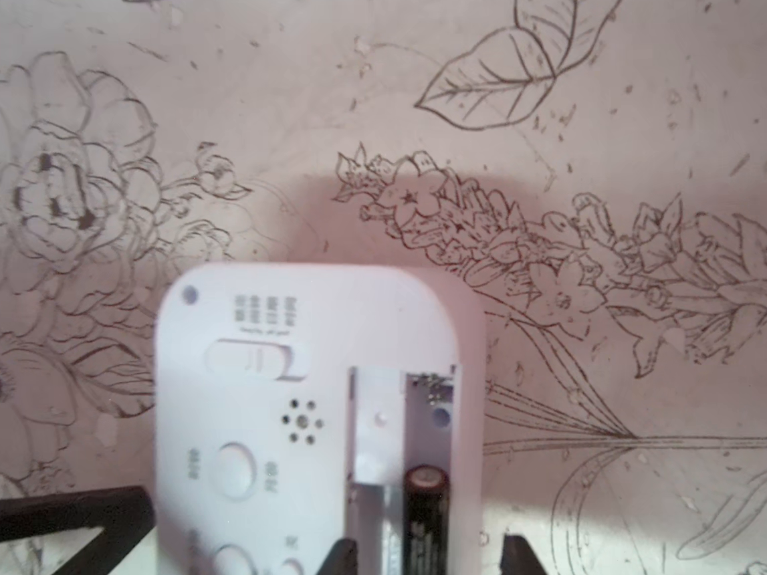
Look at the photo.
Would denying that the white alarm at (249, 414) is to the right of the black-and-gold battery at (425, 555) be a mistake? Format: JSON
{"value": "no"}
Suppose a light puff of air blows the black-and-gold battery at (425, 555) slightly toward the camera's left. Do the black-and-gold battery at (425, 555) and the white alarm at (249, 414) end up closer together or further apart? Format: JSON
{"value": "closer together"}
